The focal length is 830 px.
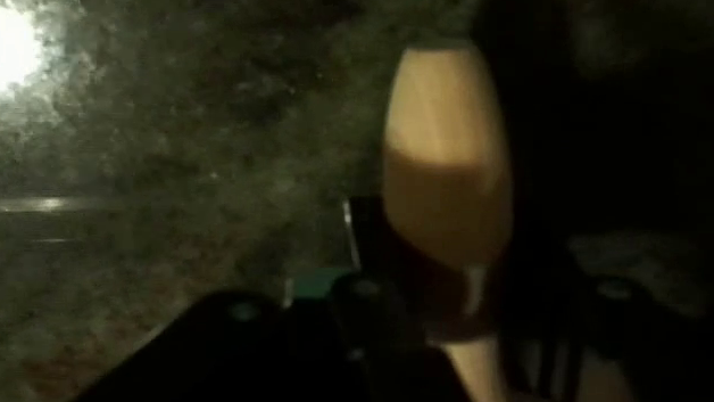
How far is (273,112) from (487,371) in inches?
2.88

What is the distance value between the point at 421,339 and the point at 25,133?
11.8 cm

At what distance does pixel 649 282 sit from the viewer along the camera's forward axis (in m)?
0.201

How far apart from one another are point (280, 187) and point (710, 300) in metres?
0.103

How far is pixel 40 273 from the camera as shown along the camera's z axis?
20.1cm

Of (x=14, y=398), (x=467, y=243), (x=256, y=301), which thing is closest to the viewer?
(x=256, y=301)

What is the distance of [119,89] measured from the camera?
0.607 feet

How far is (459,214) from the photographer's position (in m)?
0.149

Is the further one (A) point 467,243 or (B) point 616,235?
(B) point 616,235

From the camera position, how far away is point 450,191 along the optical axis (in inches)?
5.85

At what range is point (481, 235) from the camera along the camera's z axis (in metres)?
0.151

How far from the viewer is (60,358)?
0.688 ft

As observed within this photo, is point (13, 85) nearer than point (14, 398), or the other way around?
point (13, 85)

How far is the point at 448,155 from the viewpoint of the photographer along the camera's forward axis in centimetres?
14.8

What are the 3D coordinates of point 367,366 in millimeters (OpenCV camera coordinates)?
(1, 20, 102)

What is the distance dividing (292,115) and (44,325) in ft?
0.277

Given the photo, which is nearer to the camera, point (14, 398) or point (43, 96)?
point (43, 96)

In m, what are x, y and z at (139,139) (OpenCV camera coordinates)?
(-0.051, -0.014, 0.189)

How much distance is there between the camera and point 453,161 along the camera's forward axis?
148 mm

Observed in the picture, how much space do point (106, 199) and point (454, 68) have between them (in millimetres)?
92

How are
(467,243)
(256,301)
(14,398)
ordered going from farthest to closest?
(14,398) > (467,243) > (256,301)

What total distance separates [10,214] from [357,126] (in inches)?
3.41

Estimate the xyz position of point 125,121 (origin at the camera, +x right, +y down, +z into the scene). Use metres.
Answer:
(-0.053, -0.018, 0.188)
